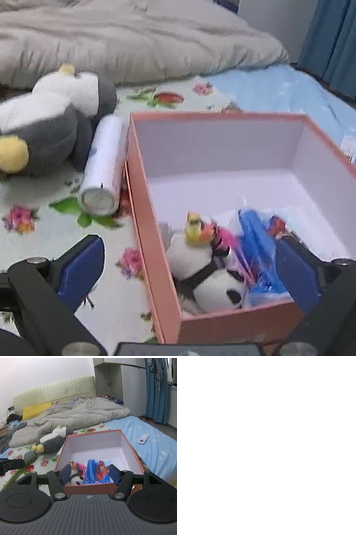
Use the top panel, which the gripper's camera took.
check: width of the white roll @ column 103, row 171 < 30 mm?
No
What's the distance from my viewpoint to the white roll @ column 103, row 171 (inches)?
20.4 in
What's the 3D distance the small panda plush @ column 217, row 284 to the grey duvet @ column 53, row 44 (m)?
0.628 m
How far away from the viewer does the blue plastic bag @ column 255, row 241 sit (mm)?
418 mm
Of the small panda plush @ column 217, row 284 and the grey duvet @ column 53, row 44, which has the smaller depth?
The small panda plush
